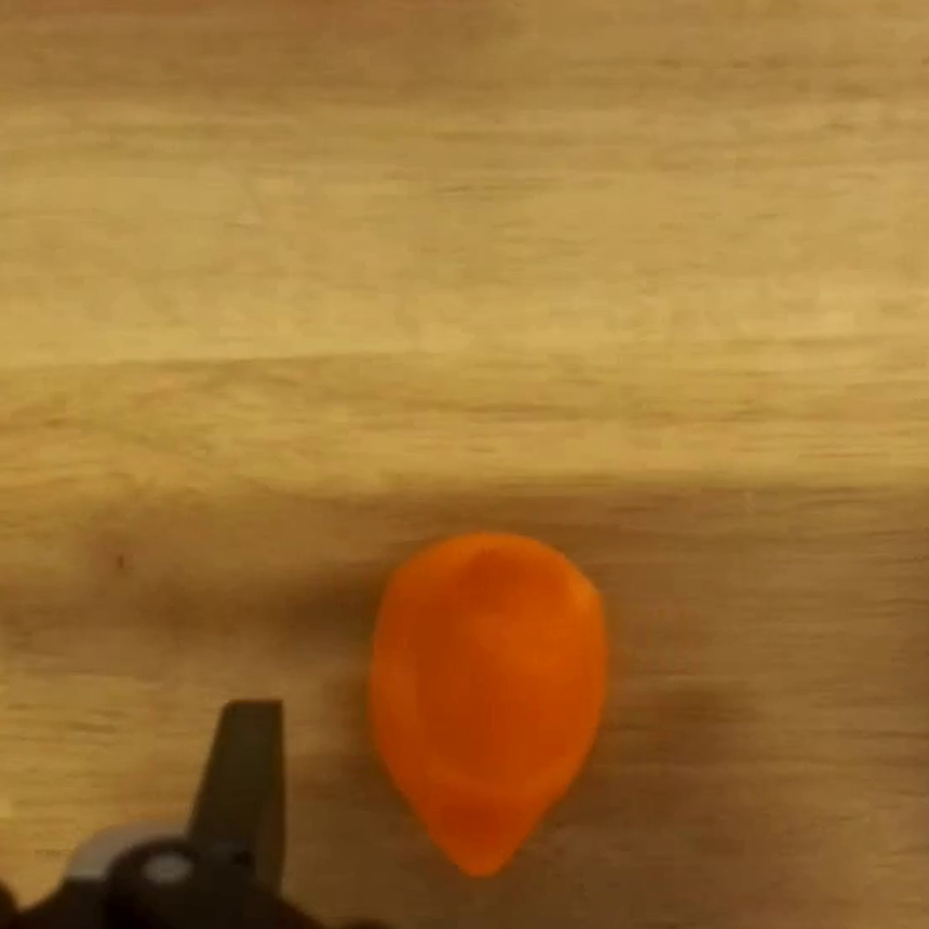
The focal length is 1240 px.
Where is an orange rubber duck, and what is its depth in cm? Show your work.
Location: (492, 635)
Endpoints: (468, 873), (503, 533)
Size in pixels = √((503 − 468)² + (873 − 533)²) = 342 px
Actual size ≈ 5.3 cm
Depth = focal length × actual size / size in pixels = 1240 × 5.3 / 342 = 19.2 cm
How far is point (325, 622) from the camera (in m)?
0.202
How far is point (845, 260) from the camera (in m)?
0.192
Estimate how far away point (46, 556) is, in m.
0.203
